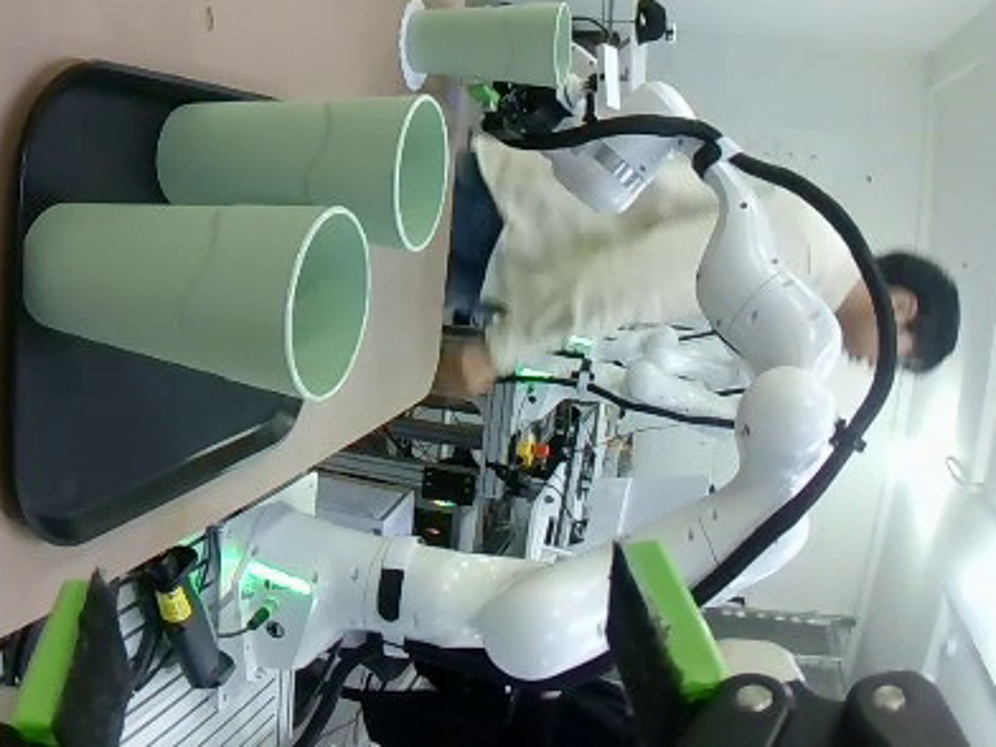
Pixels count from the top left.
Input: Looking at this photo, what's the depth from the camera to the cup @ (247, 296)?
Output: Looks like 373 millimeters.
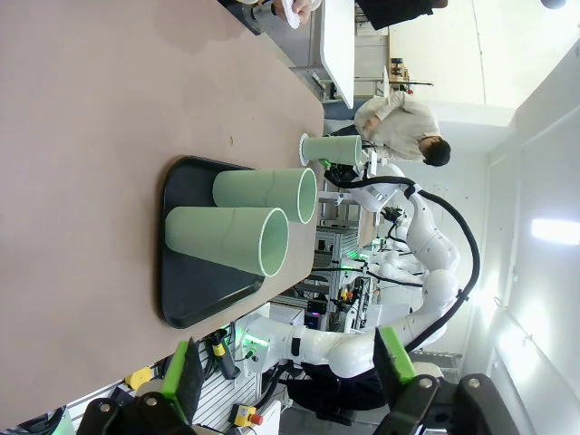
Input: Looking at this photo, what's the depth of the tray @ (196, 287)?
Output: Looks like 523 millimeters.
